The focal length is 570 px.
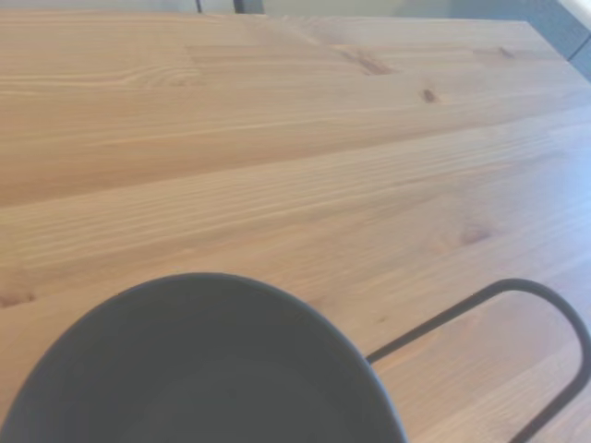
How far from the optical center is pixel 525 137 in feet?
1.839

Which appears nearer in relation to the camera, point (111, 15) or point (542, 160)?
point (111, 15)

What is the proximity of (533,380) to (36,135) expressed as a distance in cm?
34.3

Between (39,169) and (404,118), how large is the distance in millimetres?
305

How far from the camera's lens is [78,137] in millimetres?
350

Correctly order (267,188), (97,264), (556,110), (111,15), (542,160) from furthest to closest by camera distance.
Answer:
1. (556,110)
2. (542,160)
3. (111,15)
4. (267,188)
5. (97,264)

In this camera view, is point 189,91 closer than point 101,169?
No

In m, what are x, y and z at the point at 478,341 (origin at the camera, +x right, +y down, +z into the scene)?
(0.120, 0.076, 0.371)

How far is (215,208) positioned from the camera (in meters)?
0.357

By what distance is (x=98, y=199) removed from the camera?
12.91 inches

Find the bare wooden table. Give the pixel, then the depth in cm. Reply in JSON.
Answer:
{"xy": [277, 137], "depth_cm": 42.1}

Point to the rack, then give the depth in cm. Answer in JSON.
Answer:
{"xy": [512, 284], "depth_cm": 41.8}

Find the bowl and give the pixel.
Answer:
(203,369)

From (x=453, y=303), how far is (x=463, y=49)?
357 millimetres

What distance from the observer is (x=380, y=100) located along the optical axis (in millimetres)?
505

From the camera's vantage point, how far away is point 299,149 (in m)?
0.422

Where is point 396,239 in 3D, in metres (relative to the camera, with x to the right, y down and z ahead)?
(0.073, 0.011, 0.402)

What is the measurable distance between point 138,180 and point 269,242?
88 mm

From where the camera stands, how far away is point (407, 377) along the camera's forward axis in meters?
0.333

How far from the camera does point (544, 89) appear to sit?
64.5 centimetres
